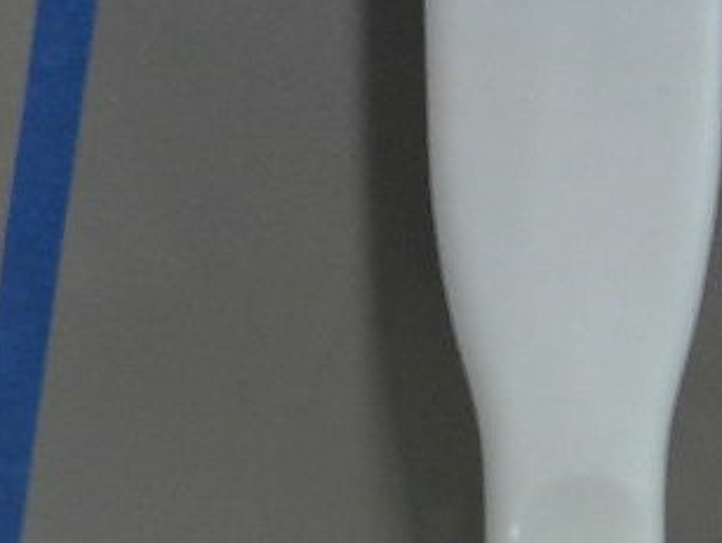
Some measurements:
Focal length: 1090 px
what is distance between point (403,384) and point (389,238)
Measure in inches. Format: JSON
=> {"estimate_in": 1.0}
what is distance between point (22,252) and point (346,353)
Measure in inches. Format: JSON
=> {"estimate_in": 2.3}
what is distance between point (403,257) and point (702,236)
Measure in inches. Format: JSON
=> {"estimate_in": 2.3}
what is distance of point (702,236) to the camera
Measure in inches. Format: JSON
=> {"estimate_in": 5.9}
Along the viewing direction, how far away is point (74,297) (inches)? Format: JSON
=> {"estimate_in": 7.8}
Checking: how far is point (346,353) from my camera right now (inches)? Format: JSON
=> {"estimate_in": 7.6}
